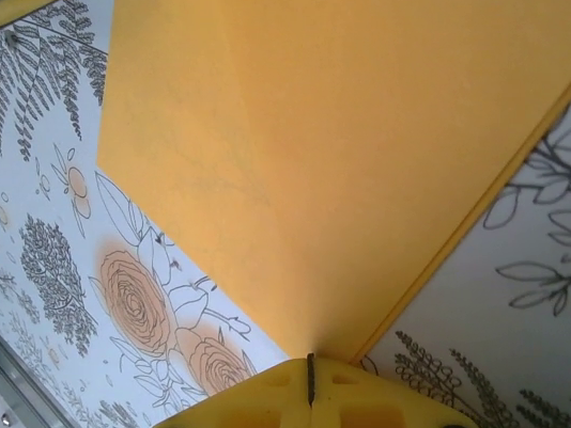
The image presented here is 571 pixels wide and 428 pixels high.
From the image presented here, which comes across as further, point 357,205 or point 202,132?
point 202,132

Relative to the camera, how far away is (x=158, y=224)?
0.384 feet

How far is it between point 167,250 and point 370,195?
0.067 m

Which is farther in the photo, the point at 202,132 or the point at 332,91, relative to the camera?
the point at 202,132

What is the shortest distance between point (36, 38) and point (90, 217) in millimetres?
56

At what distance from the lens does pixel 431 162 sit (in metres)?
0.064

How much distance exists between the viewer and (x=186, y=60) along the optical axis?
0.092 meters

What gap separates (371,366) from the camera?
0.276ft

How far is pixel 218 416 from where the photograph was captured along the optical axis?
6.8 cm

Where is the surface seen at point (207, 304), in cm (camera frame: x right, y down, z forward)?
(-2.1, 2.5, 11.4)

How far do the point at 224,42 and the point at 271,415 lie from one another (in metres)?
0.070

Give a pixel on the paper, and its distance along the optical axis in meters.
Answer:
(334, 125), 0.073 meters

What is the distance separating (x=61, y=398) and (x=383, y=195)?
226 millimetres

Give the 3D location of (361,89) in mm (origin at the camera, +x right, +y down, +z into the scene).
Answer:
(13, -21, 68)

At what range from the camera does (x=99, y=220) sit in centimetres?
13.7

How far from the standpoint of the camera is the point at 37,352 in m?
0.224

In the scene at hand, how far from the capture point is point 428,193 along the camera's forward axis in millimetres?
66
